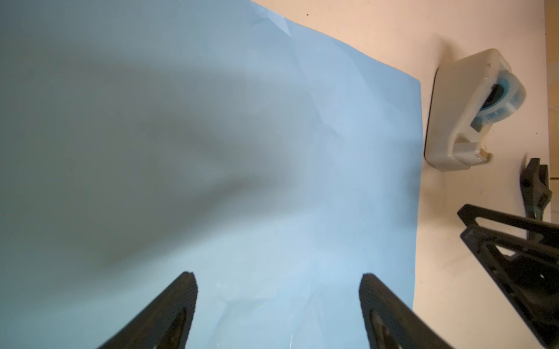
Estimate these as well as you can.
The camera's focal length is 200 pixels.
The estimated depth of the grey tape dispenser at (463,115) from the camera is 20 cm.
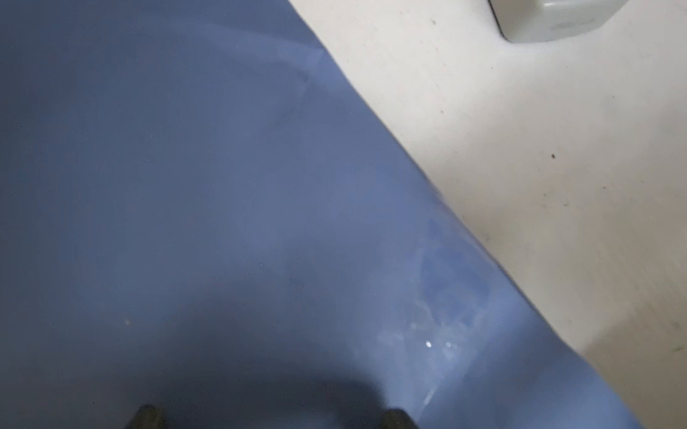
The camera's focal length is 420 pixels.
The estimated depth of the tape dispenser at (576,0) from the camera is 19 cm.
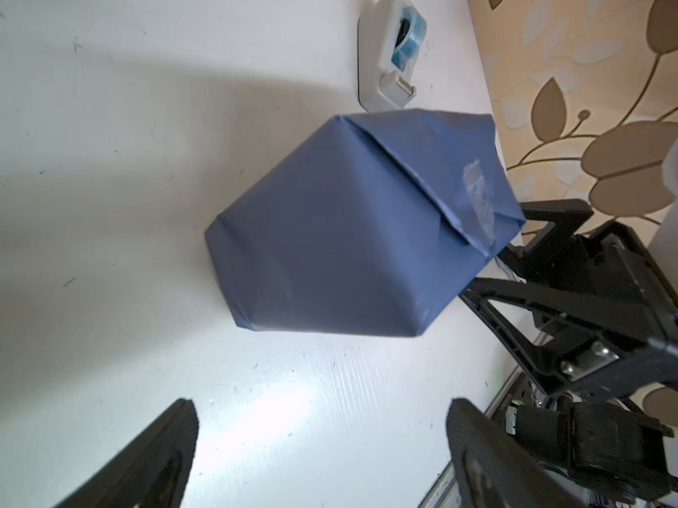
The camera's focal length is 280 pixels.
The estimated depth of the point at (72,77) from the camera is 15 cm.
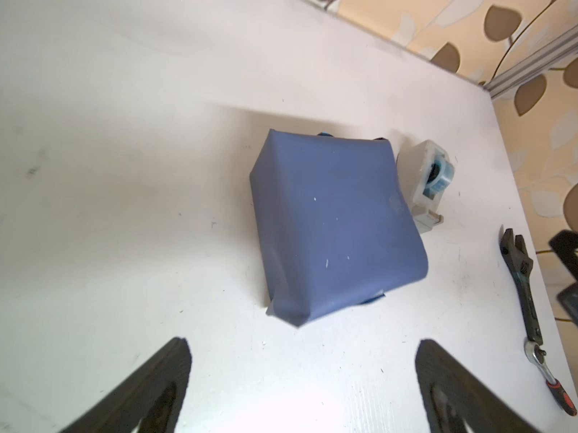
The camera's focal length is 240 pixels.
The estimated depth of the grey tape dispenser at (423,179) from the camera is 31 cm.
